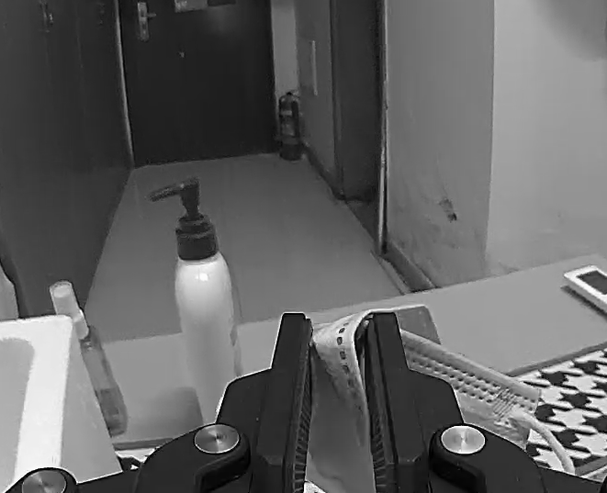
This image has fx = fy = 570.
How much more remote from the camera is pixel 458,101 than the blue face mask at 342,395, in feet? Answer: About 4.6 feet
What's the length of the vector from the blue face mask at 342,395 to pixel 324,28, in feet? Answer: About 9.9 feet
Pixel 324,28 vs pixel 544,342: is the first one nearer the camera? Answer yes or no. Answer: No
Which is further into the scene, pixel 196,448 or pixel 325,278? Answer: Pixel 325,278
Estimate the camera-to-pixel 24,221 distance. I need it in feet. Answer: About 4.9 feet
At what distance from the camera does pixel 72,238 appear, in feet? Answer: About 6.7 feet
